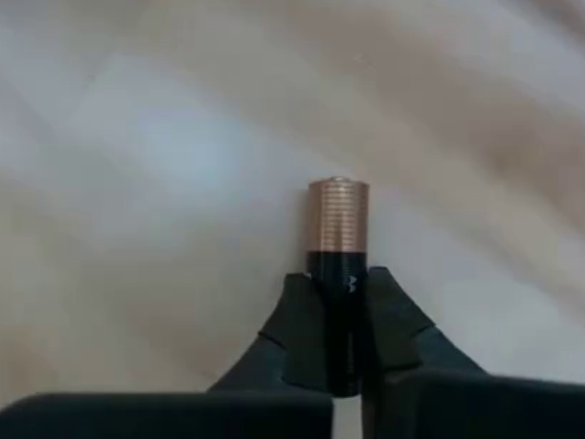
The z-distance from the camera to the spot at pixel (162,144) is 10.9 cm.
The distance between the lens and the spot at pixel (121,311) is 10.5 cm.
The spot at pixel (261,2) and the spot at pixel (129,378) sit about 9.7 cm from each other.
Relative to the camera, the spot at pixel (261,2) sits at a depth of 11.5 cm.
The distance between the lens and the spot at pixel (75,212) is 10.5 cm.
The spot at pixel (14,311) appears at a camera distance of 10.2 cm.
